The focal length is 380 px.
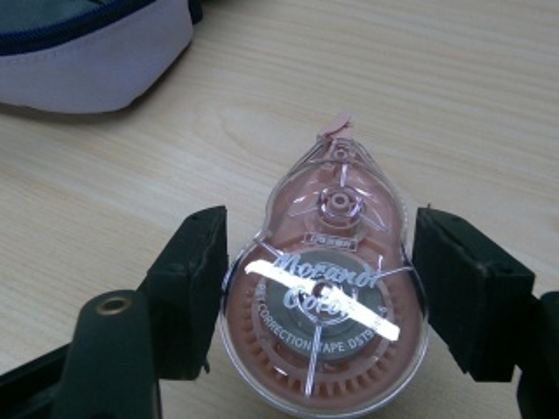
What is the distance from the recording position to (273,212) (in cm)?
10.0

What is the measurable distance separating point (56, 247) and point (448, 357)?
0.15 metres

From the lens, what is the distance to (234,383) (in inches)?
4.93

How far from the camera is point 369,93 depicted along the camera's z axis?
0.20 m

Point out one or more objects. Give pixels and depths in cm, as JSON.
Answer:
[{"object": "pink correction tape dispenser", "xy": [324, 306], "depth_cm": 8.2}]

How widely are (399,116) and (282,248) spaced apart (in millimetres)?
124

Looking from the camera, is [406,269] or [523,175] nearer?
[406,269]

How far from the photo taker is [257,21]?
22.9cm

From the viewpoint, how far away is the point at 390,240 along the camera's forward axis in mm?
92

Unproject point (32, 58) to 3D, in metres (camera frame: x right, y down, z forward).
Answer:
(-0.095, -0.058, 0.147)

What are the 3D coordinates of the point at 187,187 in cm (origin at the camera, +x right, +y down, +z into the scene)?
(-4.0, -1.0, 16.7)

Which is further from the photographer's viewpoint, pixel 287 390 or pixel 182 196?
pixel 182 196

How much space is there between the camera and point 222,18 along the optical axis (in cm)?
23.2

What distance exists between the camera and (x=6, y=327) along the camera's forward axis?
13.7 cm

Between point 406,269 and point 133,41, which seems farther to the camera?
point 133,41

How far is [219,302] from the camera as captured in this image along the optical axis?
88 mm

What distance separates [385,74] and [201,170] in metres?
0.11

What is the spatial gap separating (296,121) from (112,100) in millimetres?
86
